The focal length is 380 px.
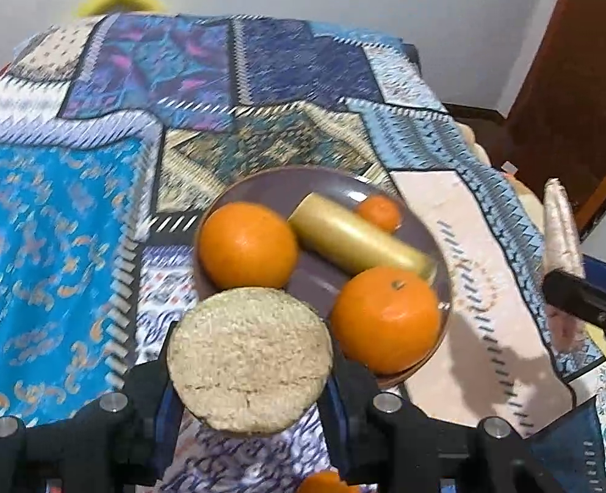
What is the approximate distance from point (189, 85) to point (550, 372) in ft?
1.597

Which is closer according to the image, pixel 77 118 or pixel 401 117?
pixel 77 118

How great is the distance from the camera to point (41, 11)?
81.3cm

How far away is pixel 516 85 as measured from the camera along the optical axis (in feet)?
6.016

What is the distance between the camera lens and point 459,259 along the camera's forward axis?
32.4 centimetres

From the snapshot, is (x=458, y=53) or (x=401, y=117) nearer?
(x=401, y=117)

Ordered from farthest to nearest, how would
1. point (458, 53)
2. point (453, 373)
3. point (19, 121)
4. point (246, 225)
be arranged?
1. point (458, 53)
2. point (19, 121)
3. point (453, 373)
4. point (246, 225)

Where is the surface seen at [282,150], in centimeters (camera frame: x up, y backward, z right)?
(9.6, -36.8, -1.9)

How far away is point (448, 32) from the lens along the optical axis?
4.860 feet

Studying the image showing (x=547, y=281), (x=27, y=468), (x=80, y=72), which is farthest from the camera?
(x=80, y=72)

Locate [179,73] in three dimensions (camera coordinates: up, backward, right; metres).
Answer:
(0.218, -0.417, -0.150)

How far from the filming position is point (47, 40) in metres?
0.352

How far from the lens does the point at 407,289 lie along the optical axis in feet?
0.708

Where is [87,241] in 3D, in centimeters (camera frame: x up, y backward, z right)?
(0.3, -24.2, -15.6)

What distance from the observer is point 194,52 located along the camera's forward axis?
45.4 cm

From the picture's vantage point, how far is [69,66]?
346 mm

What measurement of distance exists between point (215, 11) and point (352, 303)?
1256mm

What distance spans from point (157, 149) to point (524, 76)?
2236 millimetres

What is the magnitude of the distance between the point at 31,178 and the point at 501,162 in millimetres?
2026

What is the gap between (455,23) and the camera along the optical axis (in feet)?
4.753

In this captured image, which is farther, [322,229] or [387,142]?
[387,142]

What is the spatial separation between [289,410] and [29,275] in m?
0.208

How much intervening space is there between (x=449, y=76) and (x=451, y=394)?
1.884 meters
